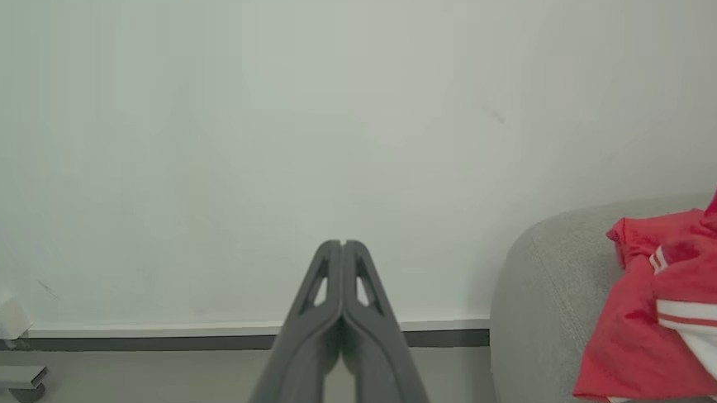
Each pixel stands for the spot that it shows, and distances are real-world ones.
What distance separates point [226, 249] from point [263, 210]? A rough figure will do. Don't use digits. Eleven centimetres
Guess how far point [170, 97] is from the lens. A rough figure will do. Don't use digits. Sixty-one centimetres
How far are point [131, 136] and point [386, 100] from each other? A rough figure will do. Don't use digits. Forty-one centimetres
